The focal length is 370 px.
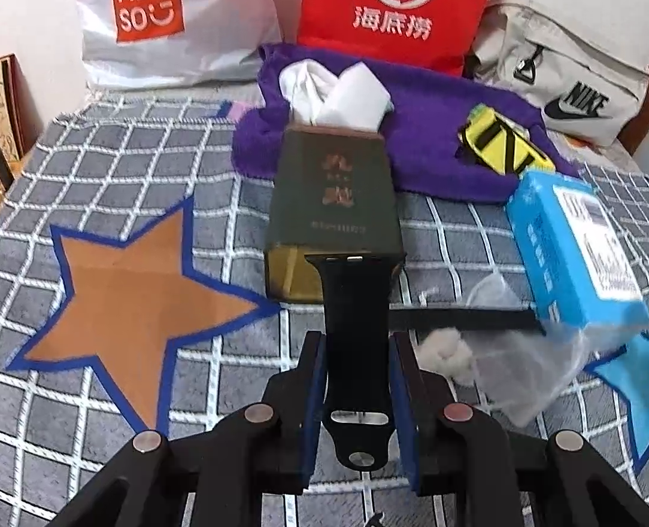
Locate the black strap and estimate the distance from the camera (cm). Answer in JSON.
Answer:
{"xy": [359, 343], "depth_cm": 12.0}

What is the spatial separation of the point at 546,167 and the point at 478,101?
154 mm

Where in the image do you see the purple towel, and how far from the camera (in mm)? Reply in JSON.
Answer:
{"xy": [422, 134], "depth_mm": 378}

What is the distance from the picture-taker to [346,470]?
0.184 meters

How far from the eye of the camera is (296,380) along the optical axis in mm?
97

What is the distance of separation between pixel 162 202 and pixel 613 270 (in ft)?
1.210

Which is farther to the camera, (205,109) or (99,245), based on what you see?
(205,109)

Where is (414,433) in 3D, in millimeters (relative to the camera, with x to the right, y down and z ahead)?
(19, 38, 74)

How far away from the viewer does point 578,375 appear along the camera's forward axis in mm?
229

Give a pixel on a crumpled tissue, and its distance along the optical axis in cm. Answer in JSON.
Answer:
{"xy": [449, 355], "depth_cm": 21.3}

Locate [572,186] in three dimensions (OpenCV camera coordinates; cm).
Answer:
(22.5, -6.9, 27.6)

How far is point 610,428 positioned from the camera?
0.667 ft

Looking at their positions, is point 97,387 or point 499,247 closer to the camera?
point 97,387

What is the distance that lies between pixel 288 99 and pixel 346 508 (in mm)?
345

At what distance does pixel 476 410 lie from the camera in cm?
7.6

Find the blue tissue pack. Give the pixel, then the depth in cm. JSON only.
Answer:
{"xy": [572, 247], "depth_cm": 23.3}

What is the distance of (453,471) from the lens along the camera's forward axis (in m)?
0.066

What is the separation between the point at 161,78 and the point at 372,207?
32.0cm

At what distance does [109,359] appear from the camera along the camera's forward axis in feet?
0.655

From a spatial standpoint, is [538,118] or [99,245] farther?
[538,118]

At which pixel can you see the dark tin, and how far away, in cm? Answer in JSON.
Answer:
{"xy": [332, 206], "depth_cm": 21.5}

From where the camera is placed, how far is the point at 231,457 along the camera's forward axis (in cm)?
6.6

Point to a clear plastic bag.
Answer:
(530, 373)
